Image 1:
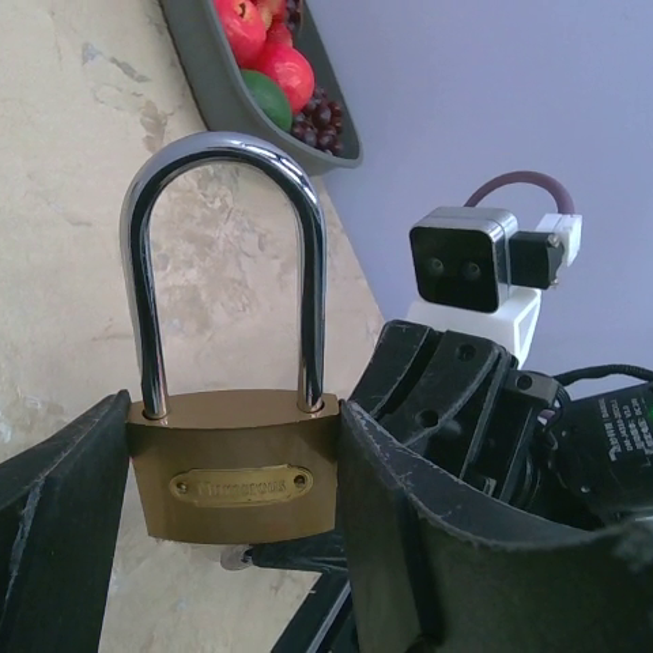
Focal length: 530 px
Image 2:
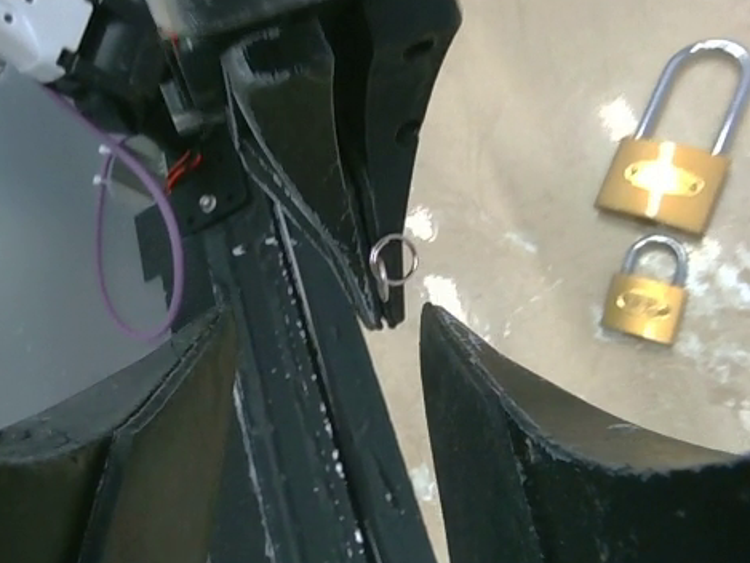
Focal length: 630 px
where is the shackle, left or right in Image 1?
left
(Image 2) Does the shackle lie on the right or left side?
right
